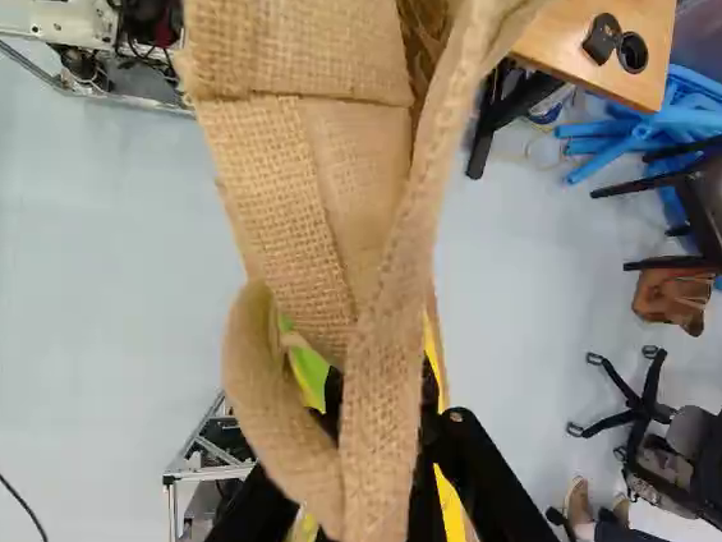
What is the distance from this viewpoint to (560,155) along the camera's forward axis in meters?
1.40

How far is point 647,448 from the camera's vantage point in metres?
1.51

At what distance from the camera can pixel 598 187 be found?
1.44m

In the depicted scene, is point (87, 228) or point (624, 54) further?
point (87, 228)

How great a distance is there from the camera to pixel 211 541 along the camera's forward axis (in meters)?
0.08

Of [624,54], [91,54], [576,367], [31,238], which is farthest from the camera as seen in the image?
[576,367]

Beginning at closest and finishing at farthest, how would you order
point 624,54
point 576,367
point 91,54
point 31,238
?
point 624,54, point 91,54, point 31,238, point 576,367

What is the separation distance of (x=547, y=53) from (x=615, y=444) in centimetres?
193.5

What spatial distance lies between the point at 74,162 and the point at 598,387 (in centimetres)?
243.7

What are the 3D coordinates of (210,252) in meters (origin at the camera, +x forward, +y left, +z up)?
(1.173, 0.559, 0.065)

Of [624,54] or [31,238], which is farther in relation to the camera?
[31,238]

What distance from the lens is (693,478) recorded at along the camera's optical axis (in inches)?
41.44

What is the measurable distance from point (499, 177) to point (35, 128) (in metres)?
1.72

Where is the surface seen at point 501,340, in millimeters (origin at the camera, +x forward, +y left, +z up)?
(1382, -653, -328)

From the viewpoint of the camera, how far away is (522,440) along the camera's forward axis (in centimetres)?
141.8

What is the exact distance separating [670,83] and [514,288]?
1.09m

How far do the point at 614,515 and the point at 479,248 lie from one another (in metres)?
1.68

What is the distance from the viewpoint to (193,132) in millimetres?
1137

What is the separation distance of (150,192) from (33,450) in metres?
1.02

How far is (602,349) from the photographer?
1483 millimetres

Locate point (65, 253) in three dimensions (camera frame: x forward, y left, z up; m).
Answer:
(1.098, 1.016, 0.057)

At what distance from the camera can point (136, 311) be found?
1.14 m

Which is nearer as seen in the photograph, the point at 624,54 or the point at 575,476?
the point at 624,54
